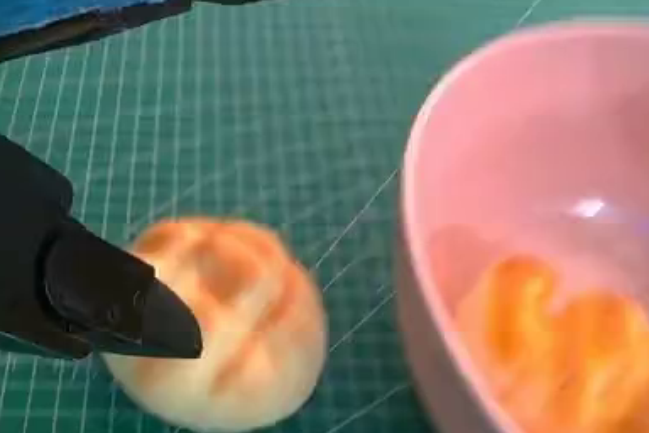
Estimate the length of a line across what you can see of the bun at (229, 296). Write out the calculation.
Physical size: about 6.9 cm
Edges: (195, 430), (248, 222)
Size in pixels = sqrt((248 - 195)^2 + (430 - 222)^2) = 215 px
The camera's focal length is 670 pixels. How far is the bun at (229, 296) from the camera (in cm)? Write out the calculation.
Depth = focal length * physical size / size in pixels = 670 * 6.9 / 215 = 21.5 cm
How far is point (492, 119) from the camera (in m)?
0.233
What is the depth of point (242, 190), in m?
0.297
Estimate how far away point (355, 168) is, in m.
0.311
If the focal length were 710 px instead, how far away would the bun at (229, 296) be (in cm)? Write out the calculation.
Depth = focal length * physical size / size in pixels = 710 * 6.9 / 215 = 22.8 cm
